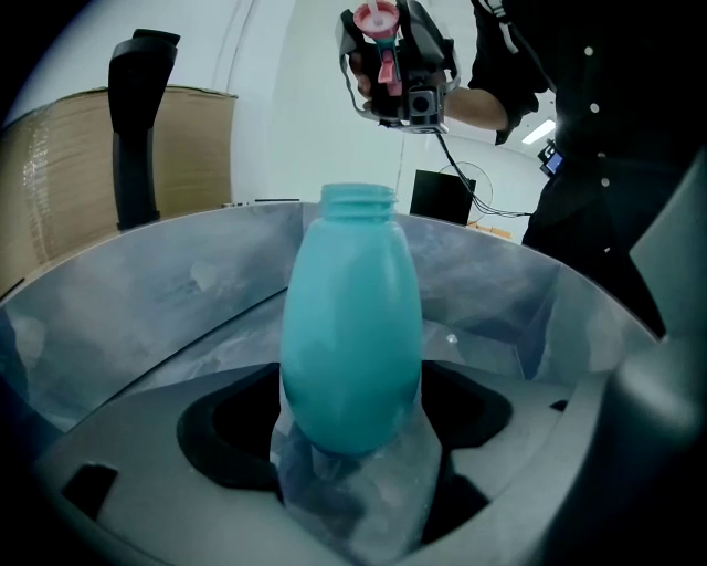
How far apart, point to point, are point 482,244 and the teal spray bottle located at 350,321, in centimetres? 17.8 centimeters.
